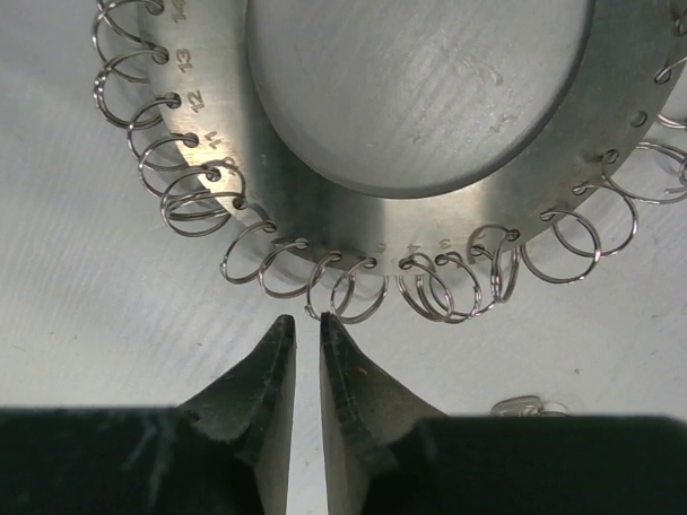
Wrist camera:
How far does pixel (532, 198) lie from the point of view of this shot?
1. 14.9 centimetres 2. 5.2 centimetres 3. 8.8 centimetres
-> 1. 14.9 centimetres
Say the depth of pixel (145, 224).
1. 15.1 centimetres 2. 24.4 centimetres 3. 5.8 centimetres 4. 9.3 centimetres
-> 1. 15.1 centimetres
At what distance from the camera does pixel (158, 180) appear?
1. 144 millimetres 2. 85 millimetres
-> 1. 144 millimetres
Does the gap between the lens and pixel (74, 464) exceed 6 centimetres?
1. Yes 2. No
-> 2. No
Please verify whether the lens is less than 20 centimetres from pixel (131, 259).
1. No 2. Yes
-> 2. Yes
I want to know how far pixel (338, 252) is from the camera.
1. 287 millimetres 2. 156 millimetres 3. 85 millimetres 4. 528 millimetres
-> 2. 156 millimetres
